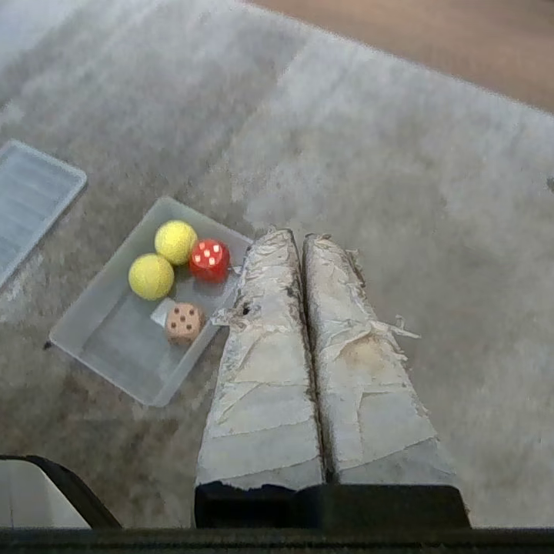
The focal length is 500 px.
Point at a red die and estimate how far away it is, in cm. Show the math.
Location: (211, 255)
Opposite edges: (209, 239), (209, 282)
Apparent span = 282 - 239 = 43 px
Actual span ≈ 6.2 cm
Depth = focal length * actual span / apparent span = 500 * 6.2 / 43 = 72.1 cm
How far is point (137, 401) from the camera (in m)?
0.695
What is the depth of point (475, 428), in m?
0.661
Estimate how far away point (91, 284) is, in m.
0.768
